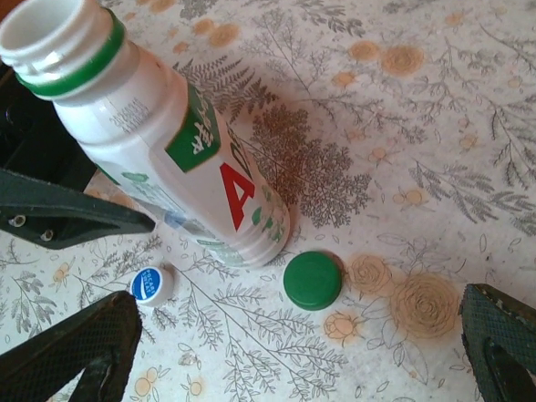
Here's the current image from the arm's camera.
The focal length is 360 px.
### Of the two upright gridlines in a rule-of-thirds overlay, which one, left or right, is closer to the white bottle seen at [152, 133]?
left

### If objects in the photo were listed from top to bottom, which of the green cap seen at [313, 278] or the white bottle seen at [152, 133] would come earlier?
the white bottle

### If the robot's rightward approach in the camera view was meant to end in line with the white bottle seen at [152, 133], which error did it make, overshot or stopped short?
overshot

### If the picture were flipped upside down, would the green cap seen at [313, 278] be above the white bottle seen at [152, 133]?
yes

